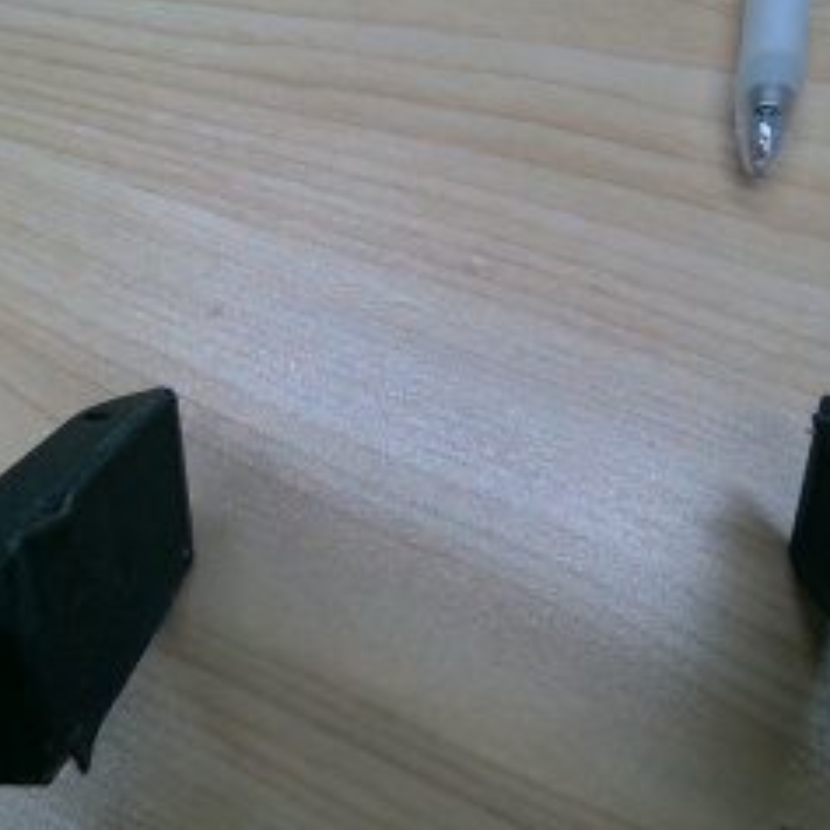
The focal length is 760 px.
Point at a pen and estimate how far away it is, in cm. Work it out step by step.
Pixel: (772, 71)
Opposite edges: (733, 79), (802, 86)
Span in pixels = sqrt((802 - 733)^2 + (86 - 79)^2) = 69 px
Actual span: about 1.2 cm
Distance = focal length * actual span / span in pixels = 760 * 1.2 / 69 = 13.2 cm
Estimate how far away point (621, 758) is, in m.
0.090
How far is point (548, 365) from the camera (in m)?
0.115
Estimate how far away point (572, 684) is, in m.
0.094
